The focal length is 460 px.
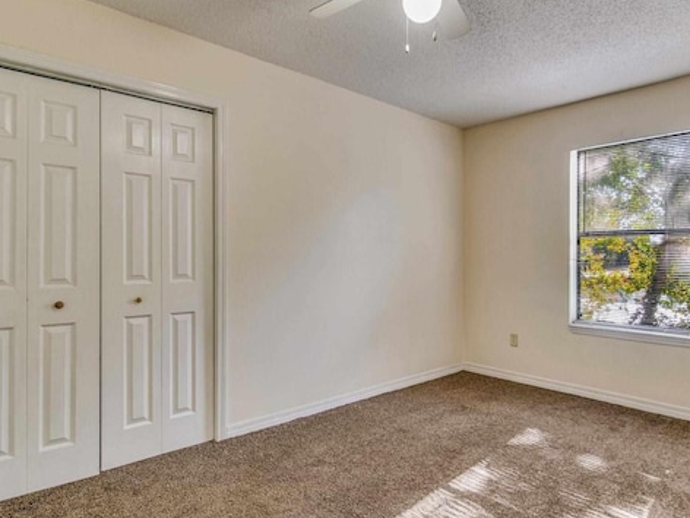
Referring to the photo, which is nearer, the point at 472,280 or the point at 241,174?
the point at 241,174

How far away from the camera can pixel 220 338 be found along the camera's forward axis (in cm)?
293

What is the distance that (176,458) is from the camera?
269 centimetres

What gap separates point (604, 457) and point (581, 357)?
129 centimetres

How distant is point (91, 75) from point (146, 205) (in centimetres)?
69

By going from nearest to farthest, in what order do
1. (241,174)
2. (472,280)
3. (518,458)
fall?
(518,458), (241,174), (472,280)

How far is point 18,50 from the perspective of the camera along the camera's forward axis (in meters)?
2.33

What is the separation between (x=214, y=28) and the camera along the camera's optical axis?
2.73 m

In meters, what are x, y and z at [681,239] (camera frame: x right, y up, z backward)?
(2.42, 0.14, -3.10)

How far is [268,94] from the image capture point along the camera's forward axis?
3169 mm

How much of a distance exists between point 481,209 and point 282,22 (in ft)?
8.55

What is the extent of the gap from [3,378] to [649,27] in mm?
3756

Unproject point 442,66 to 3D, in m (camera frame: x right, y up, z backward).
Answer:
(0.66, 1.29, -3.07)

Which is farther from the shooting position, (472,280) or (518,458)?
(472,280)

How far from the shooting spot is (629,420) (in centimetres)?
306

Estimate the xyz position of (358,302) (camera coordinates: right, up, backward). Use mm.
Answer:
(122, -348, -3705)

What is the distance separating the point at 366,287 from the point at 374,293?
115 millimetres

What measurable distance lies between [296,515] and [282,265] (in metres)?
1.62

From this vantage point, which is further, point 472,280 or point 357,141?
point 472,280

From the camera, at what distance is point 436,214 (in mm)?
4346

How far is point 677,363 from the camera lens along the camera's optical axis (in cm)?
309

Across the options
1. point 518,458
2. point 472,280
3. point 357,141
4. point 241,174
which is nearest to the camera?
point 518,458

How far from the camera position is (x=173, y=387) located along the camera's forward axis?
2.82 meters
